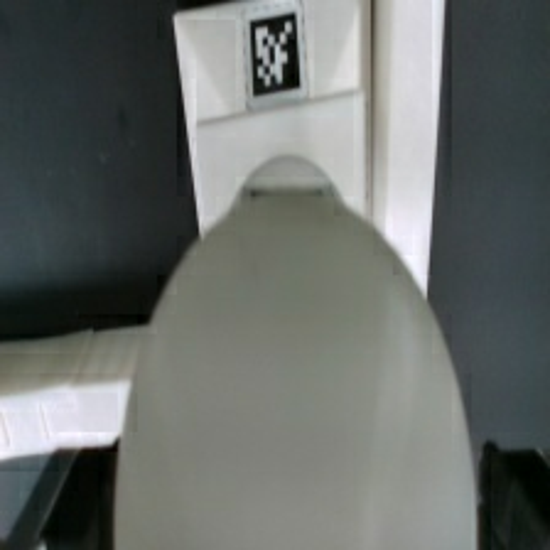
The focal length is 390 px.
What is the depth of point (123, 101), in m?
0.185
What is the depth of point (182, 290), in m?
0.068
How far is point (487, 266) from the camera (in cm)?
21.4
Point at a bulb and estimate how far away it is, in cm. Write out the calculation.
Location: (305, 369)
Endpoints: (141, 353), (448, 353)
Apparent size = 448 - 141 = 307 px
Real size ≈ 5.4 cm
Depth = focal length * real size / apparent size = 390 * 5.4 / 307 = 6.9 cm
